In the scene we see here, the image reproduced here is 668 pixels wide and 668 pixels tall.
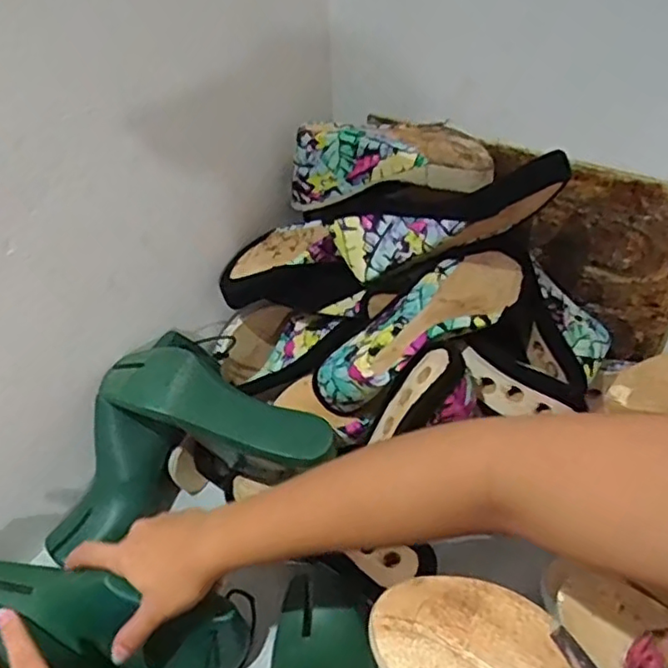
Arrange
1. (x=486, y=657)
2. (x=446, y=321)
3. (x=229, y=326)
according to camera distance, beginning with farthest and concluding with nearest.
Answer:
(x=229, y=326), (x=446, y=321), (x=486, y=657)

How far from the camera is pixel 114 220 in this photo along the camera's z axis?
549 millimetres

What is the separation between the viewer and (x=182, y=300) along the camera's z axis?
66.1 centimetres

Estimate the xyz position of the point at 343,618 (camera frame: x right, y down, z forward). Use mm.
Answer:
(8, 230, 504)

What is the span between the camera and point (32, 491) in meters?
0.585

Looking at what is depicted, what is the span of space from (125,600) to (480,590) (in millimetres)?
284

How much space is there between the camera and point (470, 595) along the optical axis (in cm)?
33.3

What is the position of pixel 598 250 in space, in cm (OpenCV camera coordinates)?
(27.5, -8.7, 64.9)

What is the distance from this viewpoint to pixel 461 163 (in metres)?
0.601

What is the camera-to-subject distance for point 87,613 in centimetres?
48.6

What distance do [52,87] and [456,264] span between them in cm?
36.1

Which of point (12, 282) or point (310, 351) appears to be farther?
point (310, 351)

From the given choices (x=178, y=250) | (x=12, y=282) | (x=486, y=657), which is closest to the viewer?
(x=486, y=657)

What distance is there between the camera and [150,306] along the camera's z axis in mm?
625

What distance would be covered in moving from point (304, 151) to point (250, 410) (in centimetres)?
29.0

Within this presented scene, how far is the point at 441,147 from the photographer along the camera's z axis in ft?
2.024

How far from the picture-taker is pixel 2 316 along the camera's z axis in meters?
0.492

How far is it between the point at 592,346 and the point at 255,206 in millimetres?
386

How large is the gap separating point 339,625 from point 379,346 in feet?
0.754

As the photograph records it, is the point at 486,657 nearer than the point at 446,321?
Yes

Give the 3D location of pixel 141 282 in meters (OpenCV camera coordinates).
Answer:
(-0.187, -0.050, 0.604)

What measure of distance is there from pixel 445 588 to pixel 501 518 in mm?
51

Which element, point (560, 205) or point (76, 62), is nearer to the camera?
point (76, 62)
